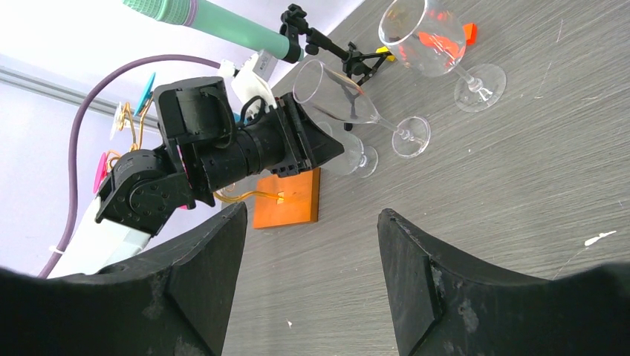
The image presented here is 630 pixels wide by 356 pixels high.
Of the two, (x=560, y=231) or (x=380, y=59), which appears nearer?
(x=560, y=231)

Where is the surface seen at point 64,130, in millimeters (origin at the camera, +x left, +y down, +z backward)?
(662, -128, -832)

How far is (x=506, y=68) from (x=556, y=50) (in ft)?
0.17

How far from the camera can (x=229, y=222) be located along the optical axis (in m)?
0.12

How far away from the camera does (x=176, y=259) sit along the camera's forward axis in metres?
0.09

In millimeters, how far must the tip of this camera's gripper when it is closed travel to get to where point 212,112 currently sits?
207

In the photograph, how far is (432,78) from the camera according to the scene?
49.1cm

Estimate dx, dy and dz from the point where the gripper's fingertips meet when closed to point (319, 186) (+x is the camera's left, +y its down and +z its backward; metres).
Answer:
(-0.008, -0.002, -0.487)

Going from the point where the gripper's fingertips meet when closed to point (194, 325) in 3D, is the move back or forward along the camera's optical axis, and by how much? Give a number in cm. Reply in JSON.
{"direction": "back", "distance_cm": 6.1}

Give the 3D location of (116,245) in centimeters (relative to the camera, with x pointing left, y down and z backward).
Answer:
(19.5, 6.4, -30.9)

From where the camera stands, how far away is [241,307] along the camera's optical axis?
2.482 ft

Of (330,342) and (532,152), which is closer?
(532,152)

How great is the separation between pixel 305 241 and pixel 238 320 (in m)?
0.29

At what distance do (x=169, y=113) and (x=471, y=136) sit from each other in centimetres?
36.4

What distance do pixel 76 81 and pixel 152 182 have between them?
777 millimetres

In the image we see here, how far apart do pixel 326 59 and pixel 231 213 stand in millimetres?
653

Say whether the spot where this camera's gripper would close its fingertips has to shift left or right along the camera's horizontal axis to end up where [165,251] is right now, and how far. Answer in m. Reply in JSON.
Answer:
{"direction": "left", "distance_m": 0.040}

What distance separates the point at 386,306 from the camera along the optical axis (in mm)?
463

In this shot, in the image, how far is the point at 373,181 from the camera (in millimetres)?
534

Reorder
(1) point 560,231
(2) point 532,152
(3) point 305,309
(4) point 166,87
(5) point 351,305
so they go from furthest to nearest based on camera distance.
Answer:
(3) point 305,309
(5) point 351,305
(2) point 532,152
(1) point 560,231
(4) point 166,87

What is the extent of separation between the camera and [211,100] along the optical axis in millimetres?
308

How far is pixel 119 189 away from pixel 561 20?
51.0 centimetres

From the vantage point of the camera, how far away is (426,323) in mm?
85

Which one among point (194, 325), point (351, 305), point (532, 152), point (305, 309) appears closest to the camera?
point (194, 325)

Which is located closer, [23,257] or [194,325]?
[194,325]

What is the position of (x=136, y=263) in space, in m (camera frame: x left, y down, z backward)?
(0.046, 0.022, -0.081)

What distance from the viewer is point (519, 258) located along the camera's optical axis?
350 millimetres
